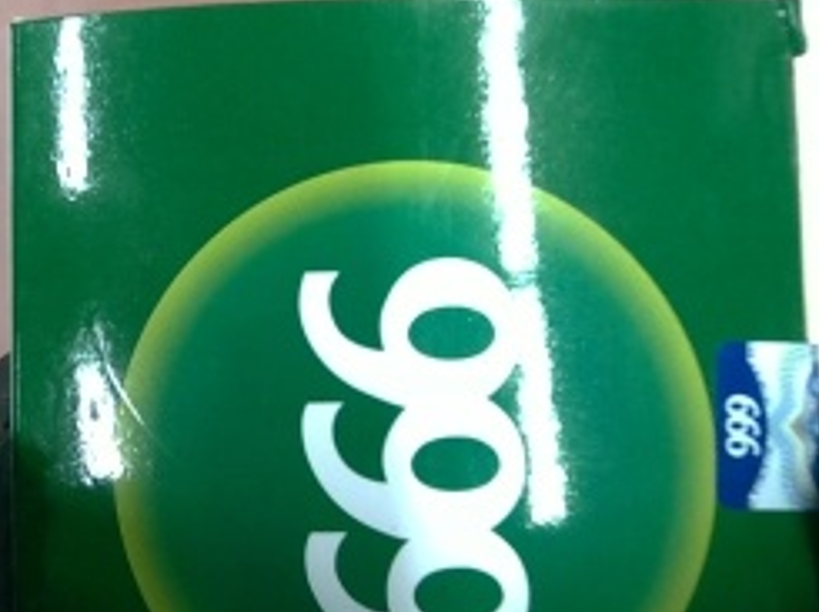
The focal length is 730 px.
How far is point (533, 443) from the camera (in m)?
0.067
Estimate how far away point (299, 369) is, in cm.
6.7
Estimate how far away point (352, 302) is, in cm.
6.7
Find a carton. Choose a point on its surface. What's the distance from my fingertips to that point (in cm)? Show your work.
Where the fingertips would meet: at (373, 366), depth ≈ 11.2 cm
Carton: at (412, 225), depth ≈ 6.7 cm
Ahead = object depth - fingertip depth = 6.7 - 11.2 = -4.5 cm
Right of the fingertips ≈ 0.0 cm
Down from the fingertips ≈ -1.6 cm
Total distance = √(ahead² + right² + down²) = √((-4.5)² + 0.0² + (-1.6)²) = 4.8 cm
